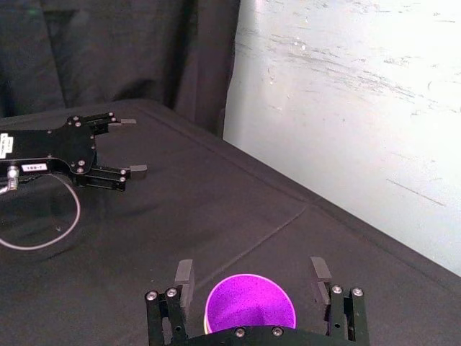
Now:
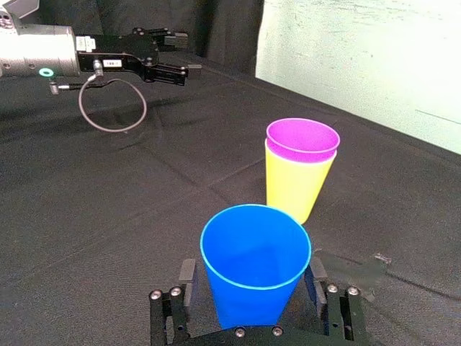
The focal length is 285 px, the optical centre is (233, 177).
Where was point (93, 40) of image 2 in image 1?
[11, 138]
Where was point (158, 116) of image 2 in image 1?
[103, 200]
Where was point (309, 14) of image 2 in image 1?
[282, 69]
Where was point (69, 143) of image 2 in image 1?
out of view
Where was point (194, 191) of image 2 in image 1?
[126, 335]
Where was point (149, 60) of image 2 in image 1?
[81, 165]
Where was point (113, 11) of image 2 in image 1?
[71, 58]
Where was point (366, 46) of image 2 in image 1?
[338, 109]
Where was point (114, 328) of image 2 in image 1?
out of view
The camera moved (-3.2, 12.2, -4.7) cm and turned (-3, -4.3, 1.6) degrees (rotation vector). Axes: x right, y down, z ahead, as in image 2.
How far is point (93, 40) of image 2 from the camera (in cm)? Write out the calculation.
In image 1: (11, 138)
Lens distortion: small
Without the rotation = (11, 138) rotated by (3, 4.3, -1.6) degrees = (41, 131)
Shift in y = 131 − 40 = 91 px
Pixels from centre = 131 − 177 = -46 px
Depth = (focal length × move down − pixels from centre × move ahead) / shift = (285 × 12.2 − (-46) × (-4.7)) / 91 = (3477 − 216.2) / 91 = 3260.8 / 91 = 35.8 cm
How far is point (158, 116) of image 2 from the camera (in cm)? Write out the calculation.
In image 1: (103, 200)
Lens distortion: small
Without the rotation = (103, 200) rotated by (3, 4.3, -1.6) degrees = (129, 188)
Shift in y = 188 − 116 = 72 px
Pixels from centre = 188 − 177 = 11 px
Depth = (focal length × move down − pixels from centre × move ahead) / shift = (285 × 12.2 − 11 × (-4.7)) / 72 = (3477 − (-51.7)) / 72 = 3528.7 / 72 = 49.0 cm
